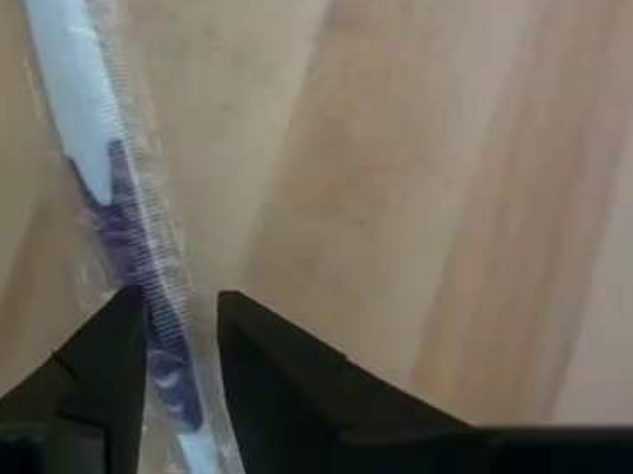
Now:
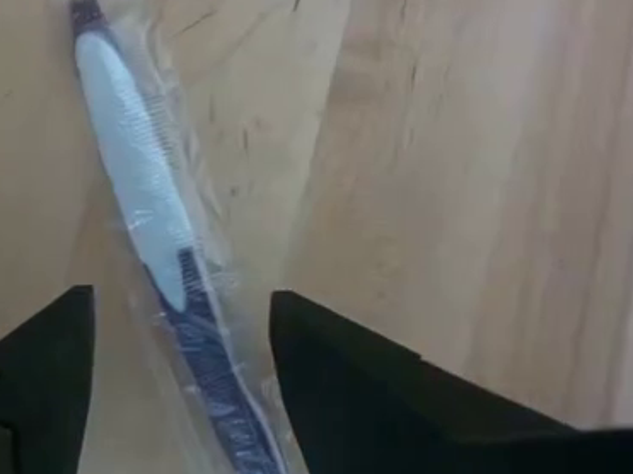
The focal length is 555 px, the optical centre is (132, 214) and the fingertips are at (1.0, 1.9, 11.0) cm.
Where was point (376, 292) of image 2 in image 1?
[354, 221]
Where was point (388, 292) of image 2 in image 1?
[366, 222]
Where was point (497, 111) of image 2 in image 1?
[486, 50]
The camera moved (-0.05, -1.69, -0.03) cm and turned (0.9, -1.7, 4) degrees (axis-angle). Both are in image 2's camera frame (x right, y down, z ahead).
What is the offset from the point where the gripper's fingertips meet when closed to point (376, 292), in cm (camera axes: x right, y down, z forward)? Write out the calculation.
In image 1: (354, 221)
Lens distortion: small
Without the rotation = (354, 221) rotated by (-0.9, 1.7, -4) degrees = (374, 214)
Shift in y = 214 - 292 = -78 px
Pixels from centre = 214 - 214 = 0 px
Depth = (focal length × move down - pixels from centre × move ahead) / shift = (555 × (-1.69) - 0 × (-0.03)) / (-78) = (-937.95 - 0) / (-78) = -937.95 / (-78) = 12.0 cm
Right of the camera = (x - centre x) × depth / focal length = (376 - 132) × 12.0 / 555 = 5.3 cm
Down from the camera = (y - centre y) × depth / focal length = (292 - 214) × 12.0 / 555 = 1.7 cm
Offset = (right, down, depth) - fingertips = (5.3, 1.7, 12.0) - (1.0, 1.9, 11.0) = (4.3, -0.2, 1.0) cm
If I closed now, would that point be between the fingertips? maybe
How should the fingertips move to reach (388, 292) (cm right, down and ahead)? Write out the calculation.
In image 1: (366, 222)
Lens distortion: small
Without the rotation = (366, 222) rotated by (-0.9, 1.7, -4) degrees = (386, 214)
Shift in y = 214 - 292 = -78 px
Pixels from centre = 214 - 214 = 0 px
Depth = (focal length × move down - pixels from centre × move ahead) / shift = (555 × (-1.69) - 0 × (-0.03)) / (-78) = (-937.95 - 0) / (-78) = -937.95 / (-78) = 12.0 cm
Right of the camera = (x - centre x) × depth / focal length = (388 - 132) × 12.0 / 555 = 5.5 cm
Down from the camera = (y - centre y) × depth / focal length = (292 - 214) × 12.0 / 555 = 1.7 cm
Offset = (right, down, depth) - fingertips = (5.5, 1.7, 12.0) - (1.0, 1.9, 11.0) = (4.5, -0.2, 1.0) cm
If I closed now, would that point be between the fingertips? maybe
